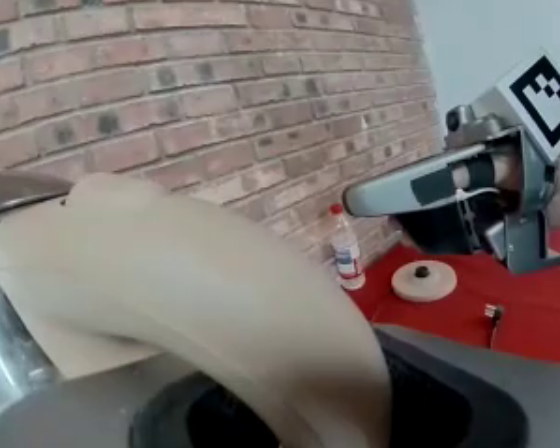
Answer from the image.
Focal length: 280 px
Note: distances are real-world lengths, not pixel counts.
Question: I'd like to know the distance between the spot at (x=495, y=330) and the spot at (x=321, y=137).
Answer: around 0.562m

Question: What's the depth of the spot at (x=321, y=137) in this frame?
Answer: around 0.662m

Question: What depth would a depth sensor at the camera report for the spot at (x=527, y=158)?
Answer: around 0.132m

